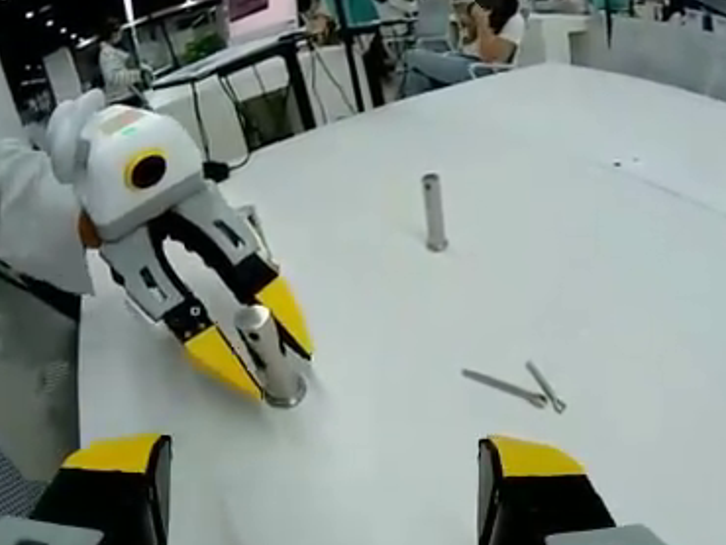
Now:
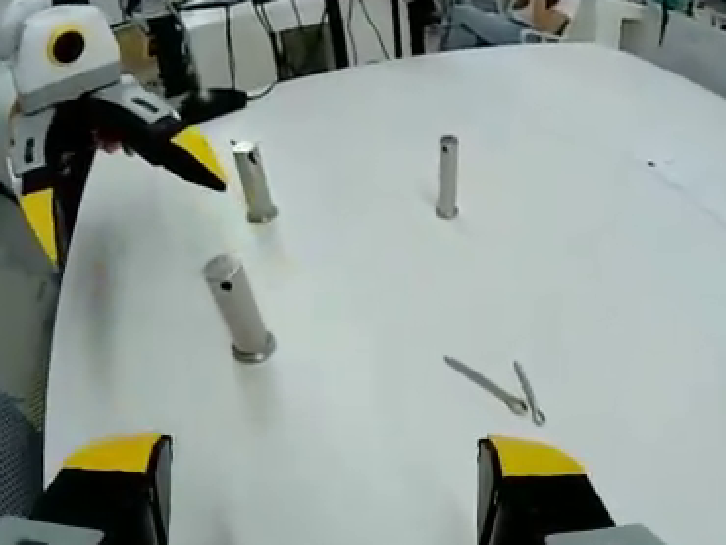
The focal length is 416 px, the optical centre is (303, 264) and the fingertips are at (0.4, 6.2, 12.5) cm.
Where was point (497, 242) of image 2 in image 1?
[488, 262]
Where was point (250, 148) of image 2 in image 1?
[247, 212]
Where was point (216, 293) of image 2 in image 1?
[247, 342]
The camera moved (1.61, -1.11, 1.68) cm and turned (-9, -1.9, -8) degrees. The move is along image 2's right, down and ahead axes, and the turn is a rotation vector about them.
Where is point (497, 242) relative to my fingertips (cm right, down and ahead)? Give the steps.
Same point in image 1: (488, 262)
Lens distortion: too large to triangulate
Depth ≈ 27.4 cm
Right of the camera ≈ 13.8 cm
Down from the camera ≈ -1.6 cm
Offset = (right, down, depth) - fingertips = (13.8, -1.6, 27.4) - (0.4, 6.2, 12.5) = (13.4, -7.8, 14.9) cm
Between the fingers? no
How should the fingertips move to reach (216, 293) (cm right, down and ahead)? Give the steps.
Same point in image 1: (247, 342)
Lens distortion: small
With the camera's turn undone = (247, 342) rotated by (9, 1.9, 8) degrees = (256, 268)
Parallax in x = 256 - 216 = 40 px
Pixels from centre = 256 - 303 = -47 px
Depth = (focal length * move right - pixels from centre * move ahead) / parallax = (416 * 1.61 - (-47) * 1.68) / 40 = (669.76 - (-78.96)) / 40 = 748.72 / 40 = 18.7 cm
Right of the camera = (x - centre x) * depth / focal length = (216 - 303) * 18.7 / 416 = -3.9 cm
Down from the camera = (y - centre y) * depth / focal length = (293 - 264) * 18.7 / 416 = 1.3 cm
Offset = (right, down, depth) - fingertips = (-3.9, 1.3, 18.7) - (0.4, 6.2, 12.5) = (-4.3, -4.9, 6.2) cm
Between the fingers? no
